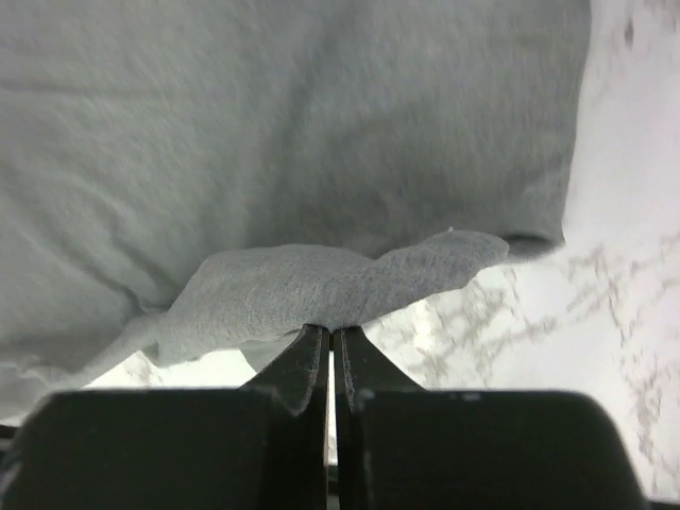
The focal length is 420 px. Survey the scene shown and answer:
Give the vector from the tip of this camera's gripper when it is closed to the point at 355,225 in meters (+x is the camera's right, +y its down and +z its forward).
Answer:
(0.014, -0.043, 0.152)

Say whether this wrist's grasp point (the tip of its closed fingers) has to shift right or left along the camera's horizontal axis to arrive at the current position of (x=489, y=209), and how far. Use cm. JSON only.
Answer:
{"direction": "right", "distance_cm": 10.6}

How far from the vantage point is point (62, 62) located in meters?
0.28

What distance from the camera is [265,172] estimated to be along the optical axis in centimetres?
29.3

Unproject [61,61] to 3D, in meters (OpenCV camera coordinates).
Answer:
(-0.189, -0.133, 0.280)

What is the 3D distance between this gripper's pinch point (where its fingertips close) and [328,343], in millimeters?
40

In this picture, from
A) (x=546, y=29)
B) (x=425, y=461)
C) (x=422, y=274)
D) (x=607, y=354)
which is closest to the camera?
(x=425, y=461)

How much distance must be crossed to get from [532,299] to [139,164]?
30.5cm

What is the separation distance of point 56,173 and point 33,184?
2.3cm

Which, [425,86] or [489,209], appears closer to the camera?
[425,86]

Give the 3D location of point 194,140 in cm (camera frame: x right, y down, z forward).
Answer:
(-10.0, -8.1, 29.0)

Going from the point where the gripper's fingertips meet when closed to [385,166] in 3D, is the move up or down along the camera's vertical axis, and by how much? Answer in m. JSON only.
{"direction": "up", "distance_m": 0.082}

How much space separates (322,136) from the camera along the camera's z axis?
0.28m

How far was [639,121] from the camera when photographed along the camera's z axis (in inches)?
10.24

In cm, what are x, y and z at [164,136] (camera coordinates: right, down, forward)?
(-12.2, -8.4, 29.1)

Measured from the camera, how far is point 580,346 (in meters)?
0.32

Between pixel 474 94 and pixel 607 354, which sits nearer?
pixel 474 94

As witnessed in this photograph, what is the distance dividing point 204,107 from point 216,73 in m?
0.02

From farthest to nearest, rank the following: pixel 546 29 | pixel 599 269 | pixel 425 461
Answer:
pixel 599 269
pixel 546 29
pixel 425 461

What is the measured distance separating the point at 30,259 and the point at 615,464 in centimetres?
40.9

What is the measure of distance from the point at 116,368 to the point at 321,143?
0.27 metres

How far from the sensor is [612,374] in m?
0.32

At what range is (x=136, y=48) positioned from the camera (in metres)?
0.27

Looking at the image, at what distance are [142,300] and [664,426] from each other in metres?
0.43

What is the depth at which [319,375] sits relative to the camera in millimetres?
86

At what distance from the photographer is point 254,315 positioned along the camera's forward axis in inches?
6.67
